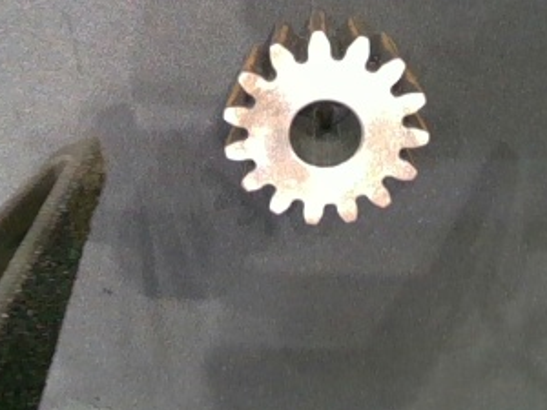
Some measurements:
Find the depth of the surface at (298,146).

around 0.147 meters

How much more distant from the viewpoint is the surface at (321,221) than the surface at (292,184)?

around 0.032 meters

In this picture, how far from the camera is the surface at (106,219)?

around 0.164 meters

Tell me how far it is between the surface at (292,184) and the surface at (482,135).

around 0.053 meters

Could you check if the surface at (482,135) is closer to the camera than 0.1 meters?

no

